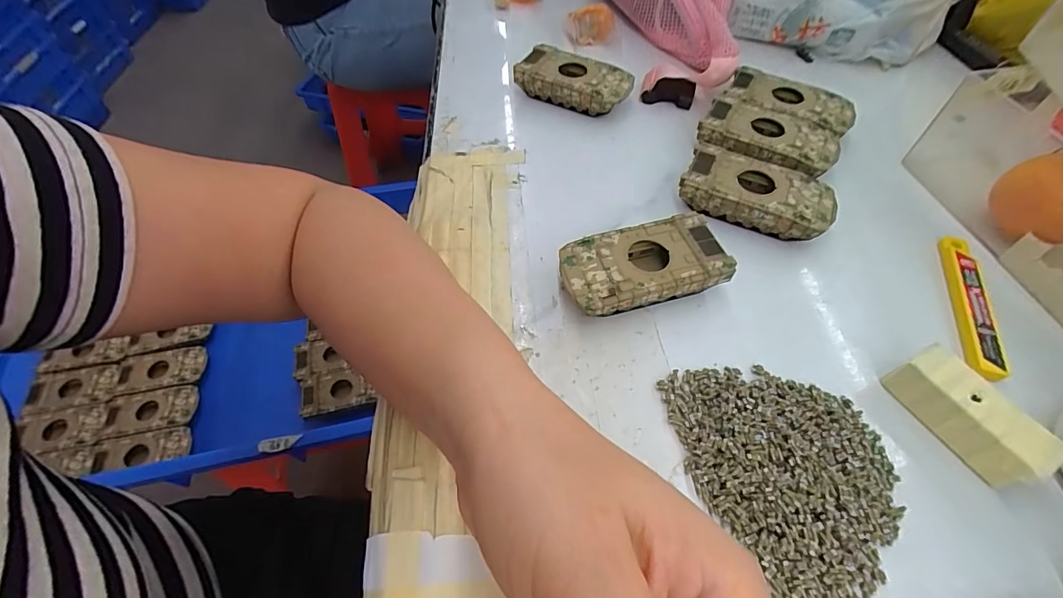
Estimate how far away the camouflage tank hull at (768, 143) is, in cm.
34.5
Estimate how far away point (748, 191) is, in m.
0.300
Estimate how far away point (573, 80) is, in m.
0.378
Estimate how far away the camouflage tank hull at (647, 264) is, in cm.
27.8
